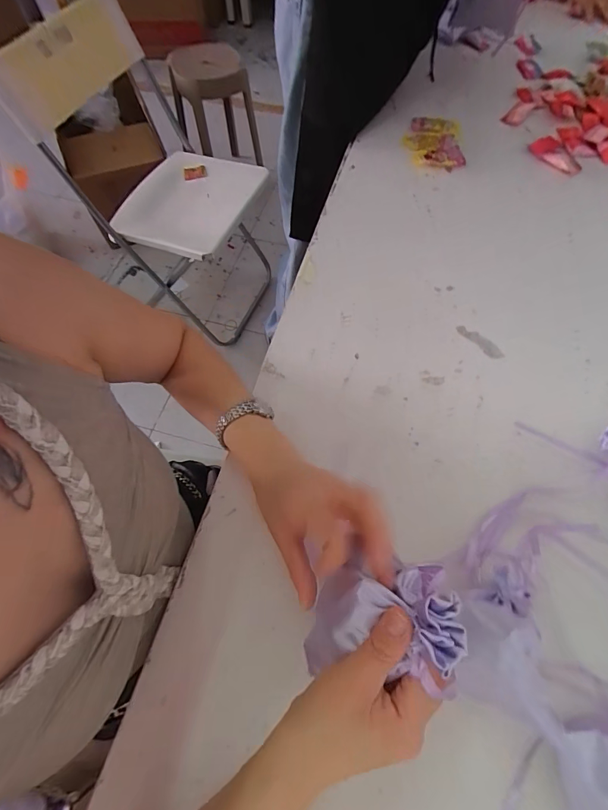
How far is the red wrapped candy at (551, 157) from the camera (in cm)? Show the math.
Opposite edges: (532, 142), (580, 171)
True size ≈ 9.5 cm
Size in pixels = √((580 − 532)² + (171 − 142)²) = 56 px
Focal length ≈ 380 px
Distance = focal length × true size ÷ size in pixels = 380 × 9.5 ÷ 56 = 64.5 cm
